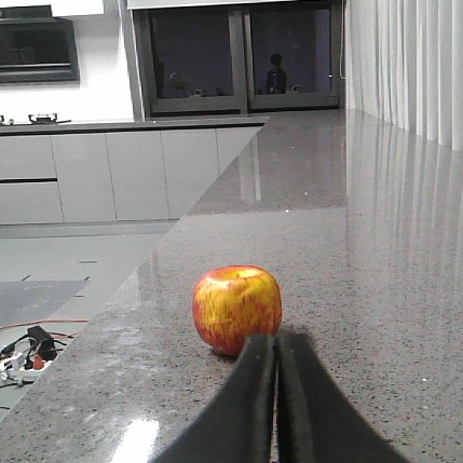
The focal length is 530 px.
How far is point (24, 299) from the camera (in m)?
2.920
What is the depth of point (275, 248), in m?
0.716
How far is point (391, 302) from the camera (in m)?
0.518
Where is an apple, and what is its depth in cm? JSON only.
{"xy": [236, 309], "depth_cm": 40.4}
